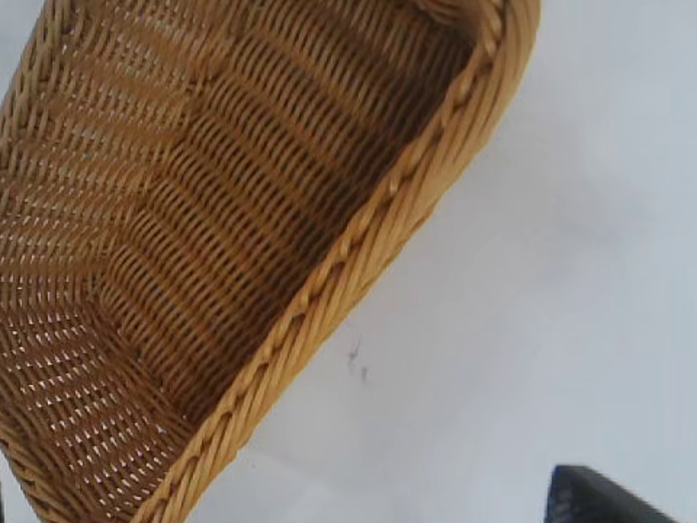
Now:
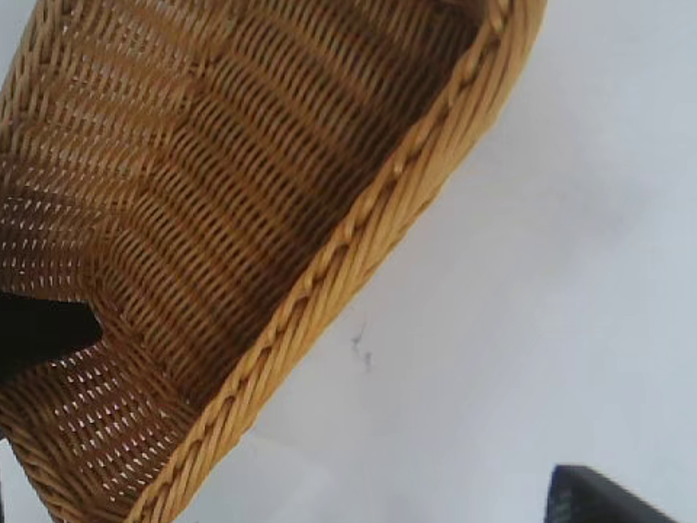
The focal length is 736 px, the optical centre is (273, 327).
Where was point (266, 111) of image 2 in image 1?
[263, 128]
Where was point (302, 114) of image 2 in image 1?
[299, 131]
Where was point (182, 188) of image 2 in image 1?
[179, 204]
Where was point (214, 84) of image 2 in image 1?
[211, 102]
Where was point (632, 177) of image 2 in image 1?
[624, 196]
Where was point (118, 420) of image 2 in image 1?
[115, 435]
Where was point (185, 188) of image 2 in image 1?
[182, 204]
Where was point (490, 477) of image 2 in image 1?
[485, 492]
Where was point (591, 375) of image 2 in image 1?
[586, 391]
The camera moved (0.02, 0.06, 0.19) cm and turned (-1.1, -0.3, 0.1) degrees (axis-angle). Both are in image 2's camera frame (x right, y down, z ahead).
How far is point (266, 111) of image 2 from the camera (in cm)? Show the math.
Same point in image 1: (263, 128)
Lens distortion: small
With the camera's turn undone = (263, 128) rotated by (1.1, 0.3, -0.1) degrees = (266, 113)
Disparity in y = 113 − 111 = 2 px, too small to triangulate
Depth ≈ 32.6 cm
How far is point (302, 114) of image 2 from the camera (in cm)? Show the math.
Same point in image 1: (299, 131)
Lens distortion: small
With the camera's turn undone = (299, 131) rotated by (1.1, 0.3, -0.1) degrees = (303, 116)
Disparity in y = 116 − 114 = 2 px, too small to triangulate
Depth ≈ 31.5 cm
